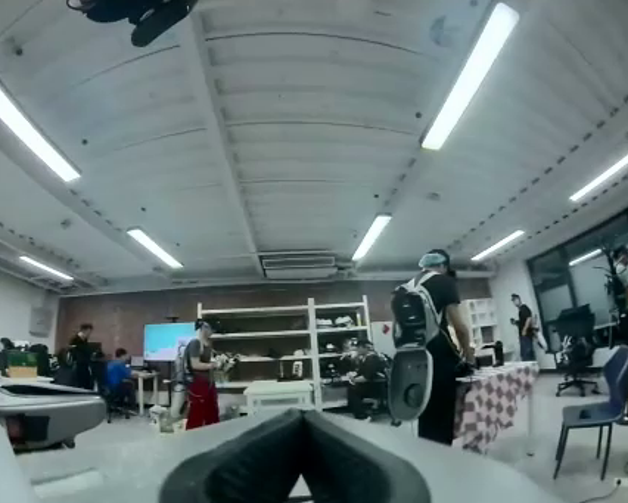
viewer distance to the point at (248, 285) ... 4.45 m
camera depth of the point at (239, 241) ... 3.63 m
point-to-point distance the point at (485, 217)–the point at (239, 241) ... 4.17 m
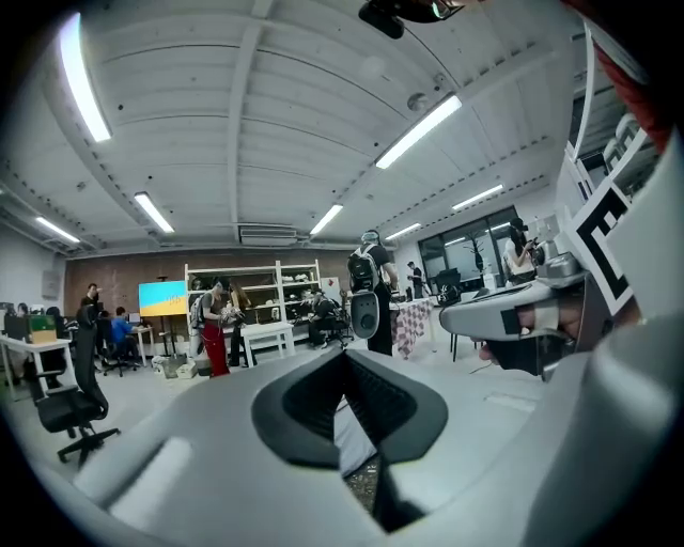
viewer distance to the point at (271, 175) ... 2.16 m
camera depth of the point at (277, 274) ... 3.56 m
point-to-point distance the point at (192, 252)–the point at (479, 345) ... 5.94 m
